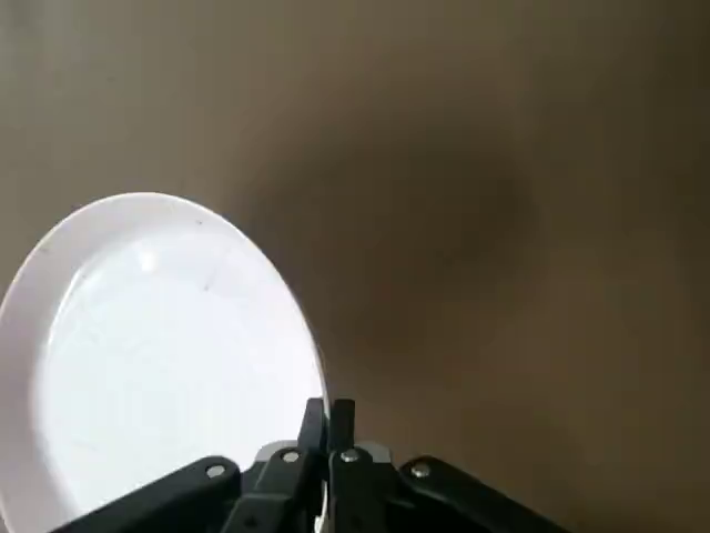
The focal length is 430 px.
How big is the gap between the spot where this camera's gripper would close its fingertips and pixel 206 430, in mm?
65

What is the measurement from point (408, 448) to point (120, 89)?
0.324 metres

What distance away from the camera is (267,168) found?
29.8 cm

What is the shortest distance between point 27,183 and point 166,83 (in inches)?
4.81

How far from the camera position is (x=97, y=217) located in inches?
6.98

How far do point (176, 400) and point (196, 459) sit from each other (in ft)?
0.087

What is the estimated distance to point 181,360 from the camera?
187 mm

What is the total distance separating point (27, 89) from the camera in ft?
0.979

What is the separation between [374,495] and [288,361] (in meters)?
0.091

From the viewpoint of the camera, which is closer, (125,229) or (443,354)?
(125,229)

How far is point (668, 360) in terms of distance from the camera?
29.9 centimetres

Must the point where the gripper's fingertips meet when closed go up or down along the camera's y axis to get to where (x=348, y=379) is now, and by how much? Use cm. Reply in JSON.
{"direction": "down", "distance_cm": 2.4}

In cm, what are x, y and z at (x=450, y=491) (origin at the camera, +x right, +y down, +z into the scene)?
(2.1, 4.9, 9.4)

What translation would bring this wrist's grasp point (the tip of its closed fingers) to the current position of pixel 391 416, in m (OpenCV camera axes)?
(0.033, 0.051, 0.149)

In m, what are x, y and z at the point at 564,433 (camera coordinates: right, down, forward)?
(0.147, 0.117, 0.303)

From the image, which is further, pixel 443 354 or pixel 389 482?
pixel 443 354

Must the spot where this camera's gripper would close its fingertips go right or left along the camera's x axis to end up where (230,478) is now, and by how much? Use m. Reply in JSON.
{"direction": "left", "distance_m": 0.022}

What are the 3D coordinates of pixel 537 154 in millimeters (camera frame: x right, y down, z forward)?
(124, -78, 294)

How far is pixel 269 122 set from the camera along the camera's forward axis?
29.6 centimetres

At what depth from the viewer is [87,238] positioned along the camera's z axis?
0.185 meters

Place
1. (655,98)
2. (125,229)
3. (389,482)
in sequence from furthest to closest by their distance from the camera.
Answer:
(655,98) → (125,229) → (389,482)

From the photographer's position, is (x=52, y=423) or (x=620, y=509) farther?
(x=620, y=509)

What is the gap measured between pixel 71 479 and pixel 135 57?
0.867ft

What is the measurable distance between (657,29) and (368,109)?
202 millimetres

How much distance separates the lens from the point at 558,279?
0.298 metres

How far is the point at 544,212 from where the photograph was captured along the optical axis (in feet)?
0.970

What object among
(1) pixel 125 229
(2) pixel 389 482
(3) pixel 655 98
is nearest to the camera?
(2) pixel 389 482
